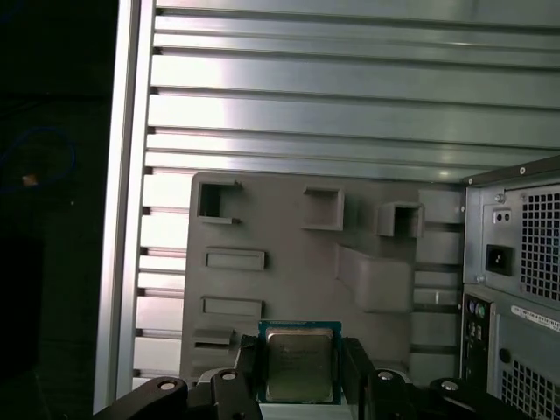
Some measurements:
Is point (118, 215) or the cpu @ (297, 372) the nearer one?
The cpu @ (297, 372)
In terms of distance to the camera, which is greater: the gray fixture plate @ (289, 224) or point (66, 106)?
Point (66, 106)
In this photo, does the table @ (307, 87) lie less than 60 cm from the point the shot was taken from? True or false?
True
